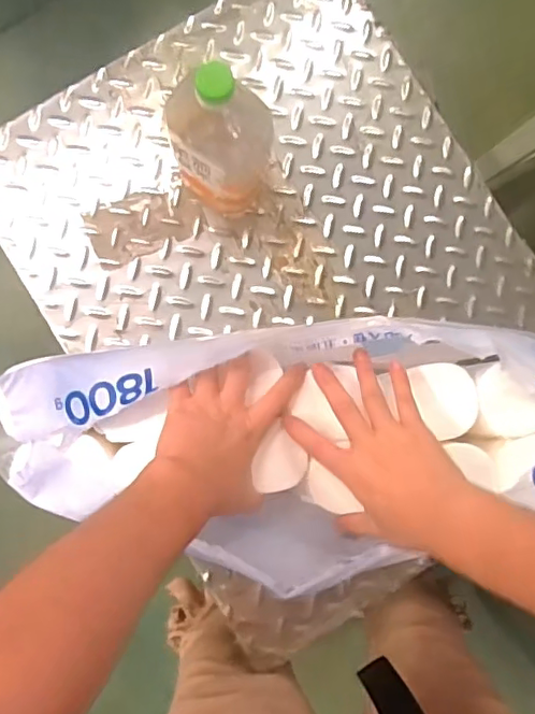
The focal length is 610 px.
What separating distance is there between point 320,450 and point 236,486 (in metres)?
0.07

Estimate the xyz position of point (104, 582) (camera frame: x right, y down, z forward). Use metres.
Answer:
(-0.079, 0.109, 0.296)

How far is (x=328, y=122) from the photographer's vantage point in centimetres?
68.0

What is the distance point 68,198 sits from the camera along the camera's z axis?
2.204ft

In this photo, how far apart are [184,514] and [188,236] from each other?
365 mm

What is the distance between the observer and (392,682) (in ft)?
1.67

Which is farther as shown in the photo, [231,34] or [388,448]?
[231,34]

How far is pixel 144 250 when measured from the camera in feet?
2.18

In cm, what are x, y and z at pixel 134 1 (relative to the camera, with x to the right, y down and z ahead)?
(-27.6, -73.8, 124.2)

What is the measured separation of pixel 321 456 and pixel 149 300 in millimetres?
287

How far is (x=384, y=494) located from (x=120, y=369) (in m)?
0.23

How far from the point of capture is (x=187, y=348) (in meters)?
0.49

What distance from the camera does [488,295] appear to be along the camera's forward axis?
686 mm

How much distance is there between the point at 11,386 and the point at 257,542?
0.26 metres

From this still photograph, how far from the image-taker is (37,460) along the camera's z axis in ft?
1.64

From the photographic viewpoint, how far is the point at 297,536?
0.58 meters

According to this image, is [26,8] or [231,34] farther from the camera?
[26,8]

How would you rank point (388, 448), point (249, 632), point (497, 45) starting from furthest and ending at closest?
1. point (497, 45)
2. point (249, 632)
3. point (388, 448)

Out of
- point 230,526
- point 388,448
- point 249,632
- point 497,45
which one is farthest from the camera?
point 497,45

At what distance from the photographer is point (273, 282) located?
67.0 centimetres

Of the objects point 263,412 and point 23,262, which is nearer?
point 263,412

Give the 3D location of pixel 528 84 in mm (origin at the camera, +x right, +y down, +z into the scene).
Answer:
(466, -487, 1083)

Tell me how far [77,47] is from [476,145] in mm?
834
